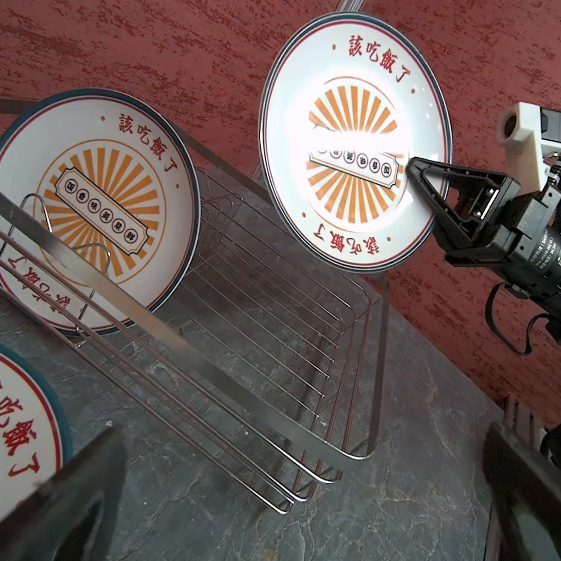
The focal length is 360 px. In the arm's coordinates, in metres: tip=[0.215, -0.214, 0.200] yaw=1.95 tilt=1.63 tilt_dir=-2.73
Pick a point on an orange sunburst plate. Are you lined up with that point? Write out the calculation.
Orange sunburst plate: pixel (350, 143)
Going straight down, the gripper lands: below the picture
Offset right in the picture ≈ 0.013 m
Offset up in the picture ≈ 0.212 m
Picture right, in the arm's axes = (cos(yaw), sin(yaw)) = (cos(1.95), sin(1.95)) = (-0.370, 0.929)
Picture up, in the arm's axes = (-sin(yaw), cos(yaw)) = (-0.929, -0.370)
Move = offset right · picture right + offset up · picture up = 0.013 · (-0.370, 0.929) + 0.212 · (-0.929, -0.370) = (-0.202, -0.066) m
Goal = tip + move = (0.215, -0.214) + (-0.202, -0.066) = (0.013, -0.280) m
Length of the move = √((-0.202)² + (-0.066)²) = 0.213 m
Lined up (within 0.02 m)? 0.213 ≥ 0.02, so no
